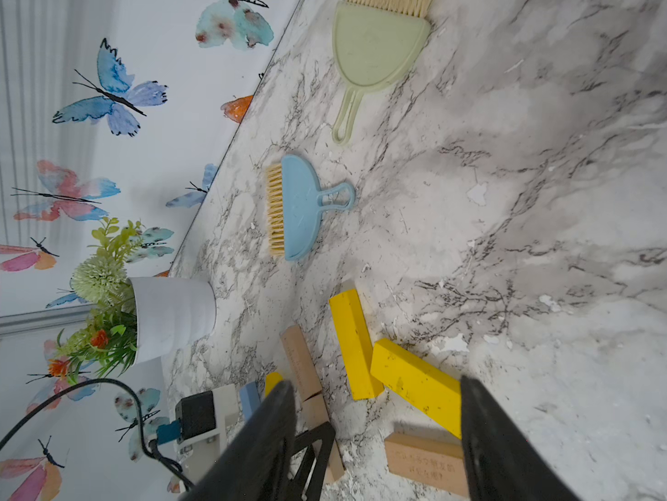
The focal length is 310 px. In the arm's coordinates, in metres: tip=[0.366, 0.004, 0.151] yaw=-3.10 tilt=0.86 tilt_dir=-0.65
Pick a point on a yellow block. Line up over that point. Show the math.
Yellow block: pixel (426, 387)
Going straight down, the gripper lands at: (519, 314)
Offset right in the image ≈ -0.066 m
Offset up in the image ≈ -0.060 m
Image right, in the arm's axes = (cos(yaw), sin(yaw)) = (cos(-3.10), sin(-3.10)) = (-0.999, -0.042)
Image up, in the arm's axes = (-sin(yaw), cos(yaw)) = (0.042, -0.999)
Move = offset right × image right + offset up × image up = -0.066 × (-0.999, -0.042) + (-0.060) × (0.042, -0.999) = (0.063, 0.063) m
Target = tip + move = (0.366, 0.004) + (0.063, 0.063) = (0.429, 0.067) m
Length of the move = √(0.063² + 0.063²) = 0.089 m
Lined up before the move (within 0.02 m)? 0.089 ≥ 0.02, so no
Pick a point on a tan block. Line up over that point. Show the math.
Tan block: pixel (428, 461)
Going straight down, the gripper lands at: (519, 314)
Offset right in the image ≈ -0.065 m
Offset up in the image ≈ -0.114 m
Image right, in the arm's axes = (cos(yaw), sin(yaw)) = (cos(-3.10), sin(-3.10)) = (-0.999, -0.042)
Image up, in the arm's axes = (-sin(yaw), cos(yaw)) = (0.042, -0.999)
Move = offset right × image right + offset up × image up = -0.065 × (-0.999, -0.042) + (-0.114) × (0.042, -0.999) = (0.060, 0.117) m
Target = tip + move = (0.366, 0.004) + (0.060, 0.117) = (0.426, 0.121) m
Length of the move = √(0.060² + 0.117²) = 0.131 m
Lined up before the move (within 0.02 m)? 0.131 ≥ 0.02, so no
